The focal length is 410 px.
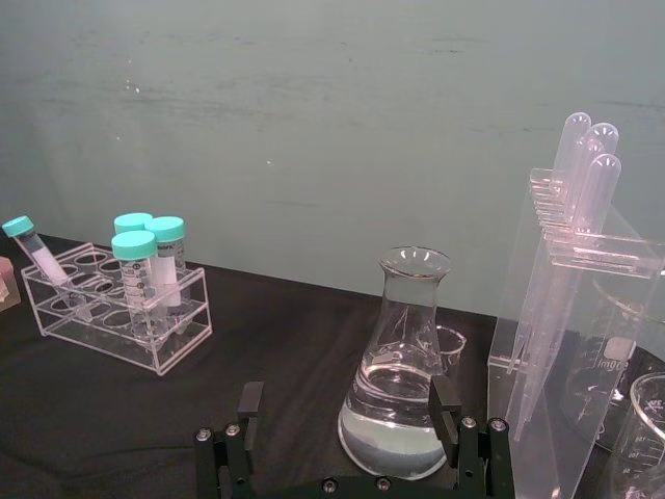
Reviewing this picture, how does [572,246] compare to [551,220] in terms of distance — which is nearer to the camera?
[572,246]

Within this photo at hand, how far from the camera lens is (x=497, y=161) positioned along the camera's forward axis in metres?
0.727

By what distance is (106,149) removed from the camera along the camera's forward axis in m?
0.998

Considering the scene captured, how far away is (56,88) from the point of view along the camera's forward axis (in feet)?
3.194

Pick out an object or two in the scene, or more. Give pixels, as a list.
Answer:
- small beaker [449, 348]

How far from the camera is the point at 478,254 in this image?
817 mm

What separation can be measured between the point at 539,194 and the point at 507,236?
0.540 m

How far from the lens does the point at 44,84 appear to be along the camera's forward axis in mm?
980

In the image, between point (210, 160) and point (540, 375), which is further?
point (210, 160)

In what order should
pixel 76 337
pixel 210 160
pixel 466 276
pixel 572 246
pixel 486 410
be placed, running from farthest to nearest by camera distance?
pixel 210 160
pixel 466 276
pixel 76 337
pixel 486 410
pixel 572 246

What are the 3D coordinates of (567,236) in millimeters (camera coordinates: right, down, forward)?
(116, -7, 199)

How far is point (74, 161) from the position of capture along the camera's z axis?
1050 millimetres

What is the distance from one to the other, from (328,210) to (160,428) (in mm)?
624

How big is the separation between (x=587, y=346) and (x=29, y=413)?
397 millimetres

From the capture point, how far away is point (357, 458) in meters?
0.275

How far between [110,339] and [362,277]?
59.8 cm

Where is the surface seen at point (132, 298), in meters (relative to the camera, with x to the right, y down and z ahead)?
(-0.172, 0.042, 0.352)

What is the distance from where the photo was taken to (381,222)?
0.855 m
